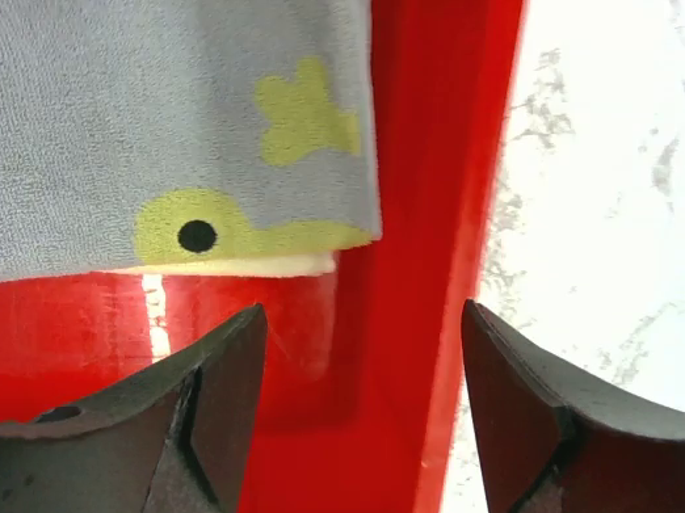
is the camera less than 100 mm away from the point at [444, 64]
No.
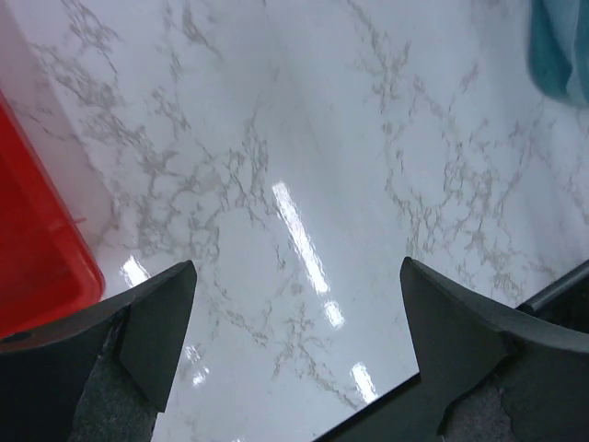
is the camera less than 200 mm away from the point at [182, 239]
No.
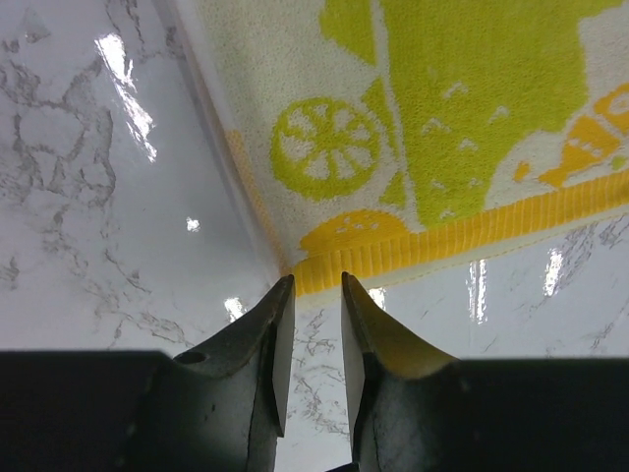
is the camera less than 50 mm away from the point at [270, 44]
No.
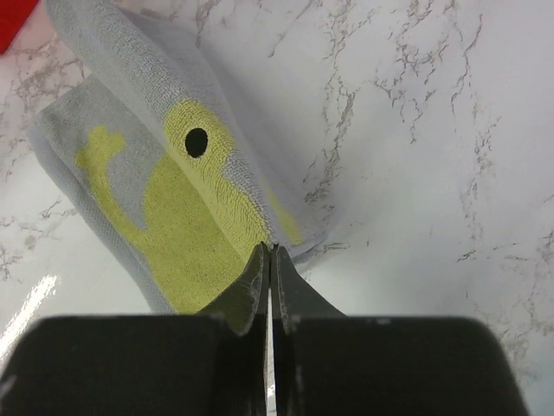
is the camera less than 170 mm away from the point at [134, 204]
No.
